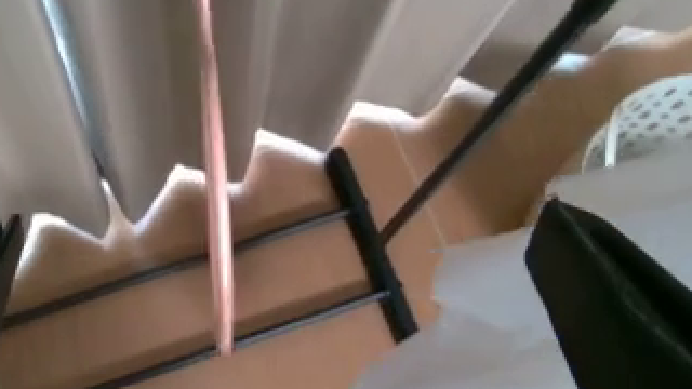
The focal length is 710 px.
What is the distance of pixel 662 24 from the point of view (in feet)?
5.161

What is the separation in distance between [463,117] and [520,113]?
114 millimetres

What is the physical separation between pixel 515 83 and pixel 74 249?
0.816 m

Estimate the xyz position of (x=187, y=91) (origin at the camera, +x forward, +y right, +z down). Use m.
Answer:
(1.002, -0.228, -0.146)

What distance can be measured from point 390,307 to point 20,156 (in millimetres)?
671

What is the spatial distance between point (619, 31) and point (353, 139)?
1.904 feet

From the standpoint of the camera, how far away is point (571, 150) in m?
1.481

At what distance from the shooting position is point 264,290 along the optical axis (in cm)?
125.3

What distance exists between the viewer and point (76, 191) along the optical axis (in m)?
1.024

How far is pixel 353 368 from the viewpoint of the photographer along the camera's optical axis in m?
1.234

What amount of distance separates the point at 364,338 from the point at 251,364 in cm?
20.5

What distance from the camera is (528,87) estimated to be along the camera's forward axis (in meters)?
0.743

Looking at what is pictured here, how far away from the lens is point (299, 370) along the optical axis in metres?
1.216

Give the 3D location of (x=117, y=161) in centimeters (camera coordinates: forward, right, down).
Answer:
(94.4, -31.3, -4.7)

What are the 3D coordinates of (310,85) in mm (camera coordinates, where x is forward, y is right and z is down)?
(1155, -62, -172)

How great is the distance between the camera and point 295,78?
3.745 feet

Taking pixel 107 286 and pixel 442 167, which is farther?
pixel 107 286

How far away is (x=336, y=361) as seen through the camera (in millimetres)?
1236

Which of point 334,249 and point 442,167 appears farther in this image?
point 334,249

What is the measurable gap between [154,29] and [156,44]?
2.8cm
